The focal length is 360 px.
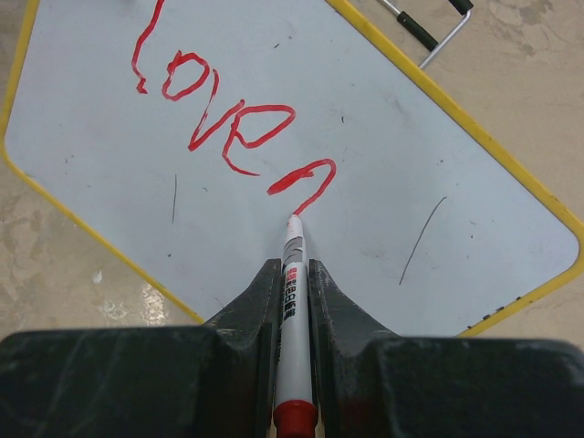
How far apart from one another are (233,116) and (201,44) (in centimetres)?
3.3

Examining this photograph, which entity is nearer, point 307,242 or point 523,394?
point 523,394

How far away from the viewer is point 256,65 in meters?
0.153

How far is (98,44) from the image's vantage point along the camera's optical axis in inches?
6.80

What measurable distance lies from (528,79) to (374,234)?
1.169ft

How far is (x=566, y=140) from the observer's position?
15.27 inches

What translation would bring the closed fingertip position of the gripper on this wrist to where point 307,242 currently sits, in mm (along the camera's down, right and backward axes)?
(-9, 5, -35)

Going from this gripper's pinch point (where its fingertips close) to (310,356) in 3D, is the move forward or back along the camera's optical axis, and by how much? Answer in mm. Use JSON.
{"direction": "back", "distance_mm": 53}

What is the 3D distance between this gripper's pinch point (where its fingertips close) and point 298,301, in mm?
38

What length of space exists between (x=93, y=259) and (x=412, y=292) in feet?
0.878

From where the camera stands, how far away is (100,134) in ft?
0.643

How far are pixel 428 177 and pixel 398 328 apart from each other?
0.081 meters

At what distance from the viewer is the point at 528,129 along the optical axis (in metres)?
0.384

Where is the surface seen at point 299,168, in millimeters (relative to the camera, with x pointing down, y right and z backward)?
(-26, 0, -169)

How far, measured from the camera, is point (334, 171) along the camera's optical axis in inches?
6.43

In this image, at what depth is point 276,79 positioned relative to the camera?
15.3cm

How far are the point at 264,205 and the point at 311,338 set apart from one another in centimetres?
9.6

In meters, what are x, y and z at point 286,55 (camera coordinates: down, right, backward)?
(-0.070, -0.005, -0.148)

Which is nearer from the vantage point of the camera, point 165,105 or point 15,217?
point 165,105

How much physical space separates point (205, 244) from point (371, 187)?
103 mm

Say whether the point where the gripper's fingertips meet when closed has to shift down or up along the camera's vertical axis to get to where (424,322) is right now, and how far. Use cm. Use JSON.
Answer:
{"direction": "down", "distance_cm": 3.1}

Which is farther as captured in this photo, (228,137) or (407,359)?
(228,137)

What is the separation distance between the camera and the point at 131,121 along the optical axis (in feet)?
0.612

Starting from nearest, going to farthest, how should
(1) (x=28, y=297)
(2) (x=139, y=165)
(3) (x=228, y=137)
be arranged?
(3) (x=228, y=137) < (2) (x=139, y=165) < (1) (x=28, y=297)

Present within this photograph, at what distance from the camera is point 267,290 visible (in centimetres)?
10.6

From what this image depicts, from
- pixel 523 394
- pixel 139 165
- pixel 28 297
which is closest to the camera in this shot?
pixel 523 394

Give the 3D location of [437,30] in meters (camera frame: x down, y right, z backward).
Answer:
(-0.214, 0.152, -0.392)
